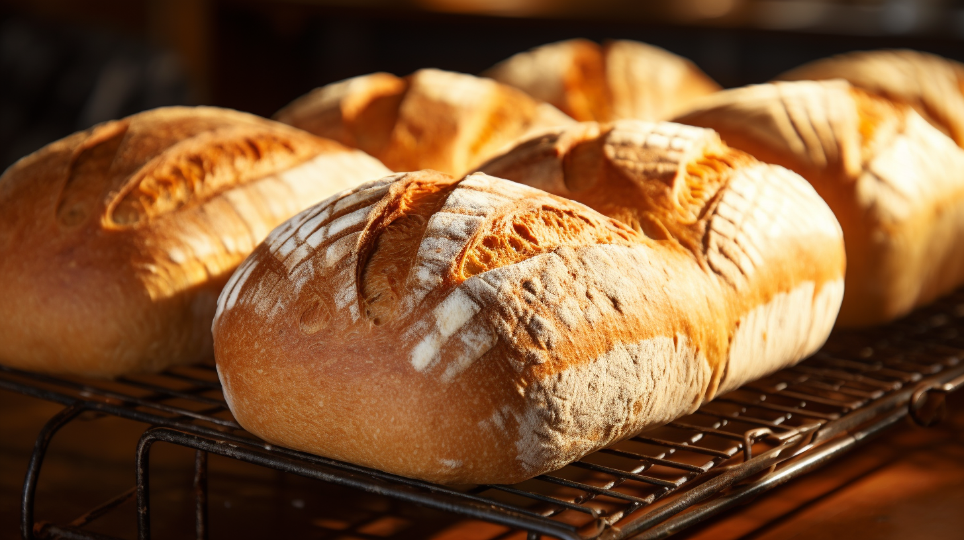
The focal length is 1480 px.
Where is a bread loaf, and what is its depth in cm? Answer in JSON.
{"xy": [526, 307], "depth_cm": 44.4}
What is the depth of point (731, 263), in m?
0.53
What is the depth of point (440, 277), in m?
0.45
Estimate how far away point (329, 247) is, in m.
0.47
